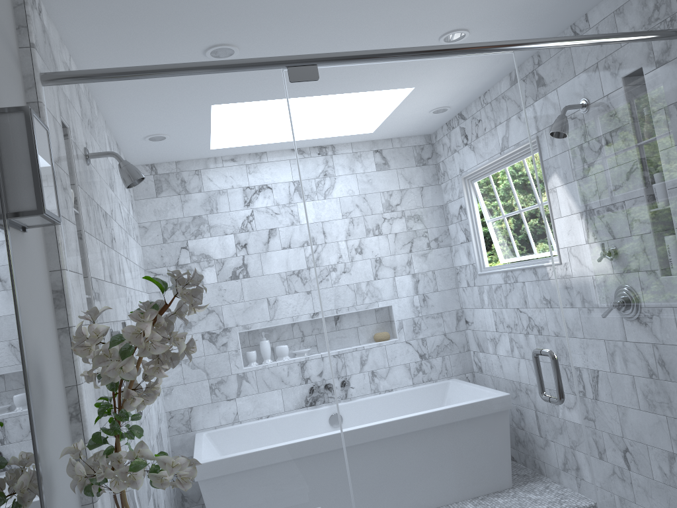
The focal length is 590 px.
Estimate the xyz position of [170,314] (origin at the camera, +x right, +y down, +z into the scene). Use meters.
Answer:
(-0.39, 0.14, 1.38)

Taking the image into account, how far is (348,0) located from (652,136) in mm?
4271

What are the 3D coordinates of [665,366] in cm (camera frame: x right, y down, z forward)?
(248, 85, 444)

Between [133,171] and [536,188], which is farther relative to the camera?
[536,188]

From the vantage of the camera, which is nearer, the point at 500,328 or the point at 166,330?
the point at 166,330

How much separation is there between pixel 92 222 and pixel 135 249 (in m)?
0.99

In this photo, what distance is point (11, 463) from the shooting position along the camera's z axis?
1.06m

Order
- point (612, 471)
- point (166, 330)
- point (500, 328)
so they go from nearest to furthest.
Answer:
1. point (166, 330)
2. point (612, 471)
3. point (500, 328)

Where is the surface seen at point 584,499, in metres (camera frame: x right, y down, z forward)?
(1.88, 1.87, 4.47)

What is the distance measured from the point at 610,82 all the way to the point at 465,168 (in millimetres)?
1659

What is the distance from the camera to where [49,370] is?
1496 millimetres

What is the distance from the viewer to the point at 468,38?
109 inches

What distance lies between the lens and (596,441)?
4.52 metres

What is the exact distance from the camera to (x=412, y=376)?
225 inches

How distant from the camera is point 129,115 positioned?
6.32m

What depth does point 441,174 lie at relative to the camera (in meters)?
6.88

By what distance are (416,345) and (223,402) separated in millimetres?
1978

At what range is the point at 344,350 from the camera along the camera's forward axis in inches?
229

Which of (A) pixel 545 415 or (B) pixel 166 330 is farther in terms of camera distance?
(A) pixel 545 415

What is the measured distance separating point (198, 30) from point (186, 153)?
4764 mm

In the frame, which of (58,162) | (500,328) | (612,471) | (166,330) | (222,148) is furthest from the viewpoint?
(222,148)

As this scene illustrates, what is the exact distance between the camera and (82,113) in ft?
19.0

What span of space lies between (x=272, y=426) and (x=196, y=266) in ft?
6.45
